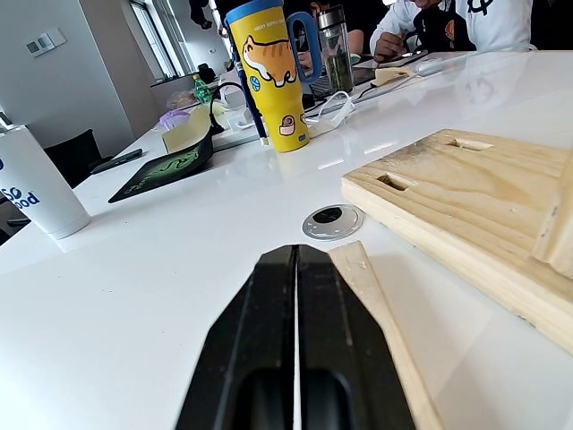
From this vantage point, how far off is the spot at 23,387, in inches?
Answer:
7.8 inches
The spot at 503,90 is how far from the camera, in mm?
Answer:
411 millimetres
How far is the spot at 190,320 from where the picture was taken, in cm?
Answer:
20.7 centimetres
